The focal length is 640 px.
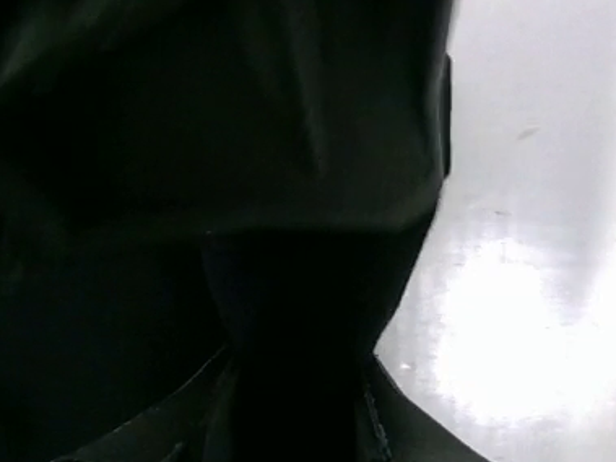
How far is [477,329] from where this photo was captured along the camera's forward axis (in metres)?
0.16

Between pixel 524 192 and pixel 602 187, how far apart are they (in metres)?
0.02

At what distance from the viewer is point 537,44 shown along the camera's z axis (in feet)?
0.50

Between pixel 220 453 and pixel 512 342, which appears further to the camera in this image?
pixel 512 342

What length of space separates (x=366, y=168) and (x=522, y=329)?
0.248 feet

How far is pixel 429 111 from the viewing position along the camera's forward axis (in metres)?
0.11

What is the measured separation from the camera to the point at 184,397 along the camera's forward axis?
10.4 centimetres

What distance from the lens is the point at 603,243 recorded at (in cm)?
15.3

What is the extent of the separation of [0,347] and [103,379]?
0.03 m

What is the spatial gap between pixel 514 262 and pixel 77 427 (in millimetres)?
120

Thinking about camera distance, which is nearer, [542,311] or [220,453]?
[220,453]

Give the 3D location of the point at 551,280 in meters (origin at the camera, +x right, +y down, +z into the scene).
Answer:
(0.060, 0.012, 0.155)

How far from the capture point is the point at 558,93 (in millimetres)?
152

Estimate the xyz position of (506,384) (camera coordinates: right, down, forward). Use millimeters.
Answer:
(50, 39, 157)

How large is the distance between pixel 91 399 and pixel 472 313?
0.10 meters

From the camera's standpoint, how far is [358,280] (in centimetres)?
12.3

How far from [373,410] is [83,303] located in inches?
3.71

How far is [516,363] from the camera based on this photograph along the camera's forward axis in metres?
0.16

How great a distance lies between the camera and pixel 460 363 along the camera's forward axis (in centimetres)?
15.8

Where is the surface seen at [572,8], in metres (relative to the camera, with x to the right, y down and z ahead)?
(0.062, -0.052, 0.151)
